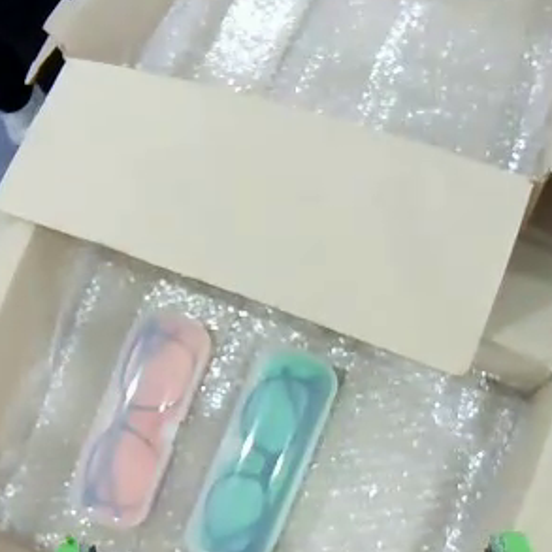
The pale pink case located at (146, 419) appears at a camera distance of 0.506 m.
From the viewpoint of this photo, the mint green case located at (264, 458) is 0.464 m away.
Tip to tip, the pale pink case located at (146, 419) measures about 0.169 m.
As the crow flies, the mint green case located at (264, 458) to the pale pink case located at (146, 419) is 0.101 m.
